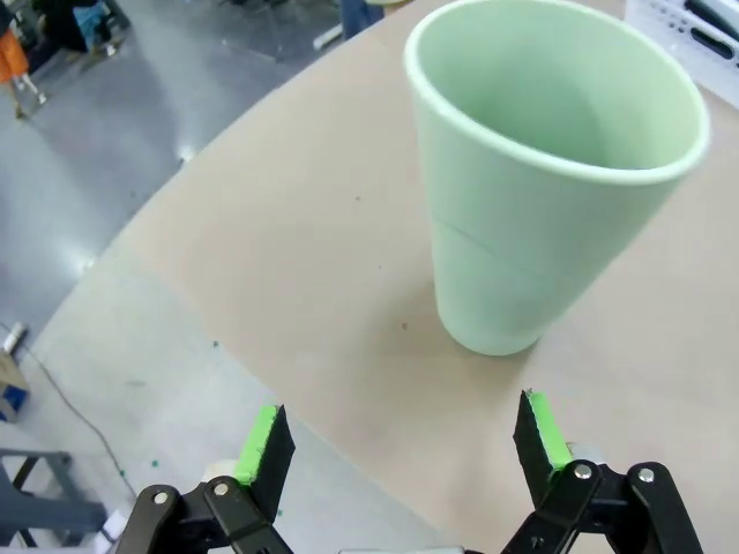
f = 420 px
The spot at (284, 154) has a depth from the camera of 30.2 cm.
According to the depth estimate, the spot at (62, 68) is 218.5 cm from the camera.
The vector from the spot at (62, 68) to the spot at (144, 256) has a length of 340.6 cm.
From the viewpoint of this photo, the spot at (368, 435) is 21.1 cm away.
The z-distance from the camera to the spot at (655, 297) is 22.6 cm.
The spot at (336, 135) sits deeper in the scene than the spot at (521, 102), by 15.1 cm.
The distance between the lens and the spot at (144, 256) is 27.7 cm.
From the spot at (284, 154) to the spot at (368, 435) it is 21.5 cm.
